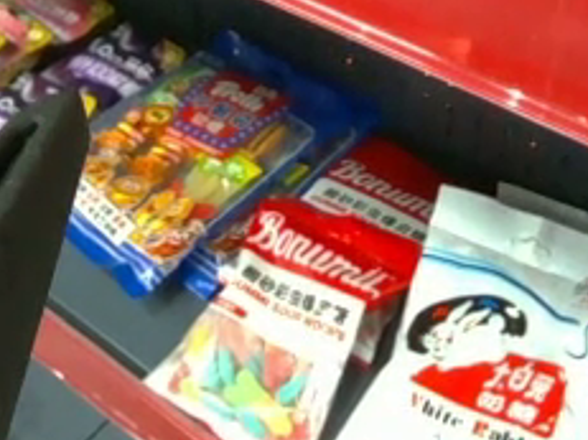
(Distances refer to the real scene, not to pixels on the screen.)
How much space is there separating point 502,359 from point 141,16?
513mm

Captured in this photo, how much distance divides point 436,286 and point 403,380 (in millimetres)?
63

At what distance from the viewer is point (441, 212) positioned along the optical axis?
1.872ft

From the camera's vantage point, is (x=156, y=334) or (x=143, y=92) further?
(x=143, y=92)

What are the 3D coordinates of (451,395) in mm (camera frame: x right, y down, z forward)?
(96, 103, 508)

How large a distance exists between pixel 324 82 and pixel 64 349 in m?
0.304

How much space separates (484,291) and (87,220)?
28.7 cm

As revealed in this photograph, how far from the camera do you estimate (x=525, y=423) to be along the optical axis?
1.616 ft

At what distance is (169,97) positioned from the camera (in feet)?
2.338

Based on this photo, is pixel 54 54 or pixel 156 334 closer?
pixel 156 334

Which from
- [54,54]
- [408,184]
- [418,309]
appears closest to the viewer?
[418,309]

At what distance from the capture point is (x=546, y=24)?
160 millimetres

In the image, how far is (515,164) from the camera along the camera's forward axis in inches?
25.79

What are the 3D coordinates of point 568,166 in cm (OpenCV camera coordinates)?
(20.8, -4.0, 62.5)

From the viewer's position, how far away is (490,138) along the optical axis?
66.0 centimetres

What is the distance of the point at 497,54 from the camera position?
16.7 cm

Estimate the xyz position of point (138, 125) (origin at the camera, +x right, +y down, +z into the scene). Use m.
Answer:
(-0.121, -0.077, 0.695)

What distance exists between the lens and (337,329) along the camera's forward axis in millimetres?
539

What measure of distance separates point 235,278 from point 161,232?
7.4 centimetres

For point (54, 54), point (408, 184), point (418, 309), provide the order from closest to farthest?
point (418, 309) < point (408, 184) < point (54, 54)

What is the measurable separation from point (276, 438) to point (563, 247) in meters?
0.217

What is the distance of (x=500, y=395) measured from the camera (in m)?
0.500

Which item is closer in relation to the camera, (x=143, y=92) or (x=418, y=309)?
(x=418, y=309)
